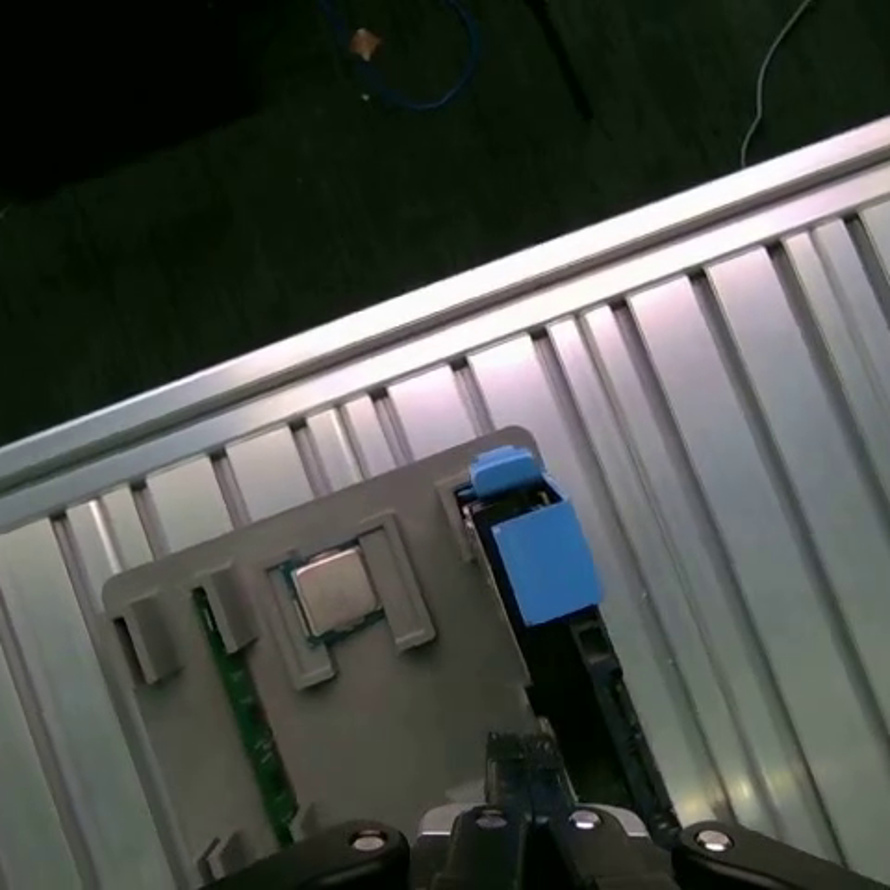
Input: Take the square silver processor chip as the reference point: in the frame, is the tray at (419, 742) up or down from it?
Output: Down.
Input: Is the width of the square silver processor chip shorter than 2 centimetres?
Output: No.
